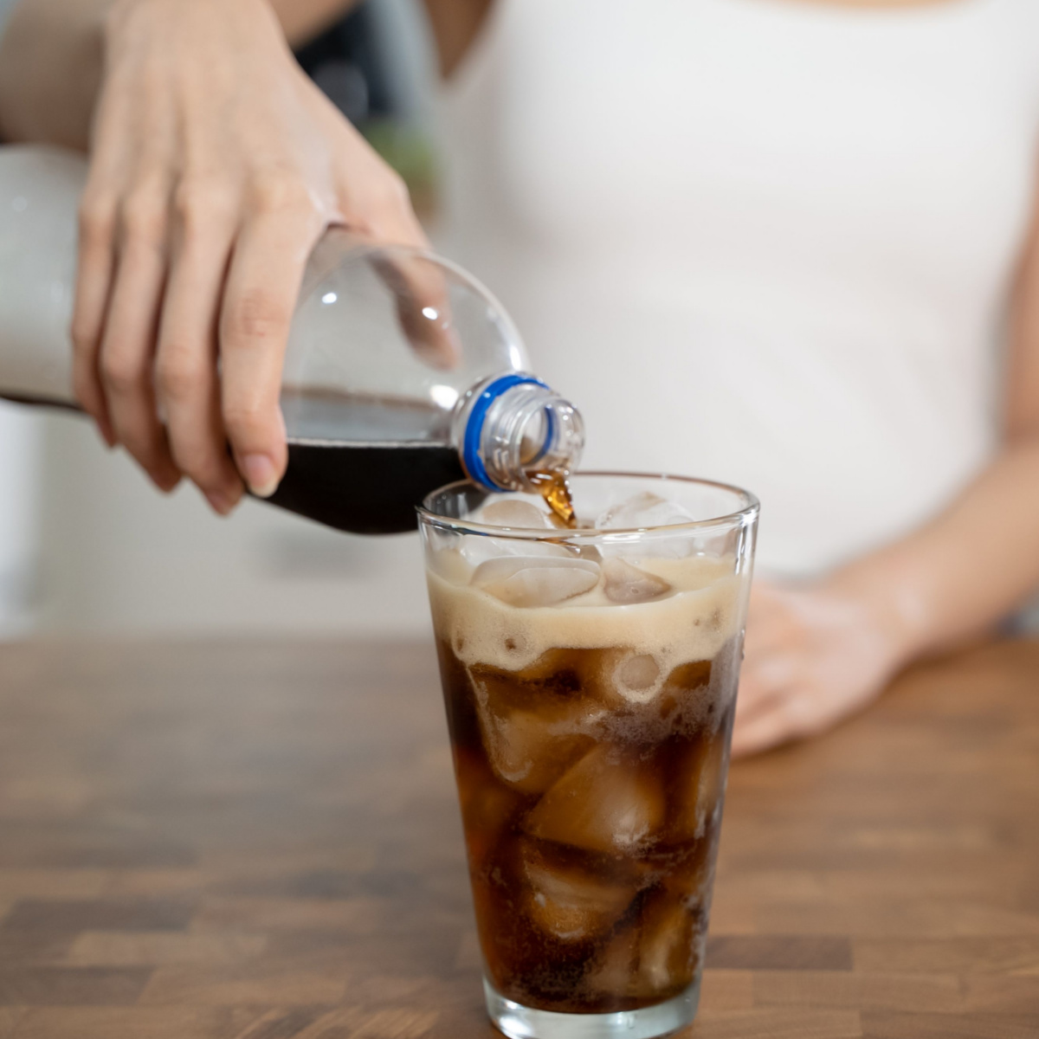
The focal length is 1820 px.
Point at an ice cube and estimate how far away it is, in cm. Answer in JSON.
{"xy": [602, 804], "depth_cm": 45.9}
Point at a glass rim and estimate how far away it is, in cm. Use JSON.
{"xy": [596, 532], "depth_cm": 44.4}
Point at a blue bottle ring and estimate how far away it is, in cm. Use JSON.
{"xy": [478, 427], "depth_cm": 49.7}
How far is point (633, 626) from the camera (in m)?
0.449
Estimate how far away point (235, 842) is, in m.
0.595
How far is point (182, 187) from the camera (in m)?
0.540
